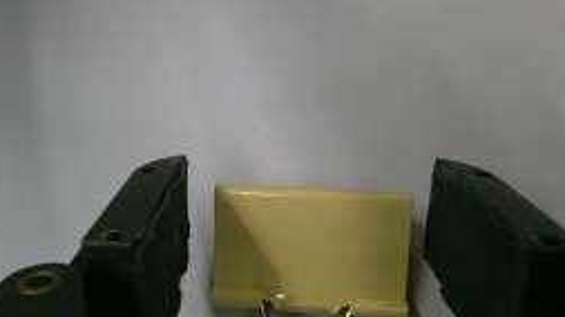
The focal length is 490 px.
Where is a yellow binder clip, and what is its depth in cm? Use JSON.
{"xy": [309, 248], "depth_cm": 9.2}
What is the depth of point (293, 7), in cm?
14.7
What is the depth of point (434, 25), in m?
0.139
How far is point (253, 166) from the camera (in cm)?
12.7
